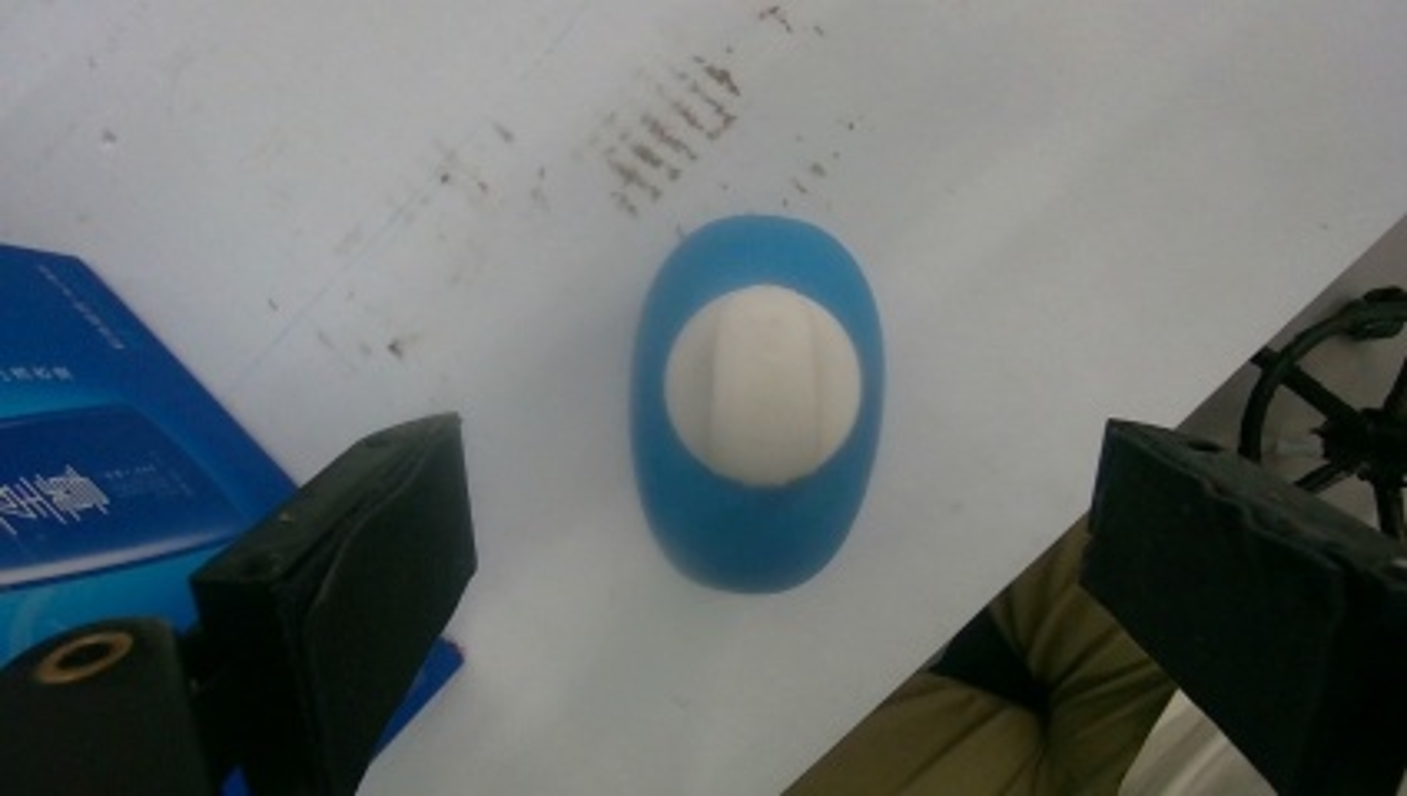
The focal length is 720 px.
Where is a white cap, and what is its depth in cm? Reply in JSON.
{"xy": [764, 379], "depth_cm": 11.1}
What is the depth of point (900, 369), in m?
0.306
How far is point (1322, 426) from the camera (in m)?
0.863
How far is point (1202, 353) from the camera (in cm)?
30.2
